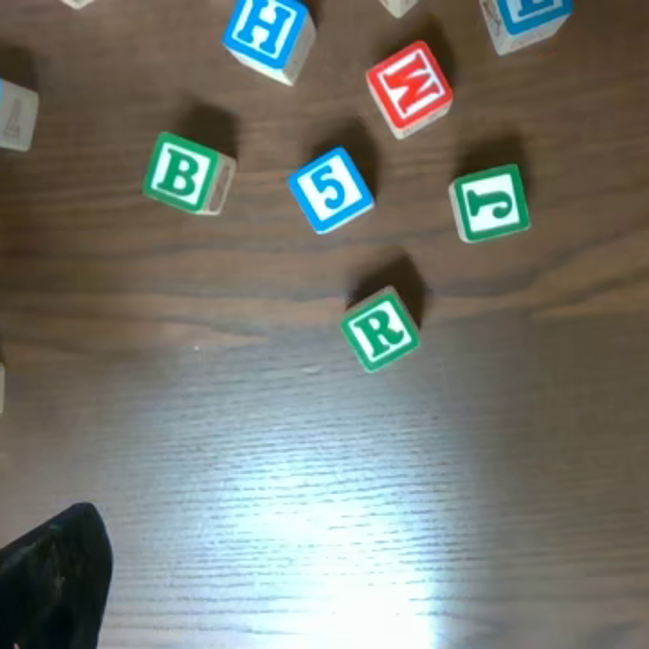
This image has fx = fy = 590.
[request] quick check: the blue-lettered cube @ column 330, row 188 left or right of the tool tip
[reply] left
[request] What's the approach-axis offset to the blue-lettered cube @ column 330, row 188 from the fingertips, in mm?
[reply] approximately 198 millimeters
